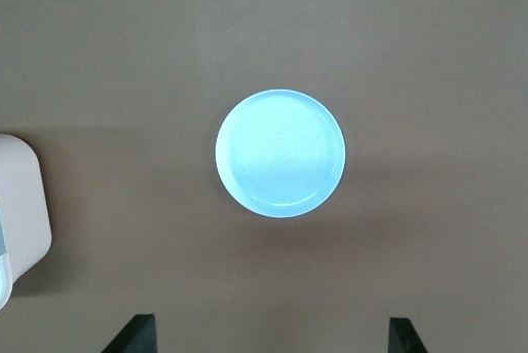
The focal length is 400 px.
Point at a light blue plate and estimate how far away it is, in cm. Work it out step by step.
Pixel: (280, 146)
Edges: (216, 153), (344, 153)
Apparent size = 344 - 216 = 128 px
True size: about 18.4 cm
Distance from the camera = focal length * true size / apparent size = 400 * 18.4 / 128 = 57.5 cm
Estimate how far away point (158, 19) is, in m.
0.540
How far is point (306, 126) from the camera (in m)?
0.571
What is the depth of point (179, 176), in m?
0.590
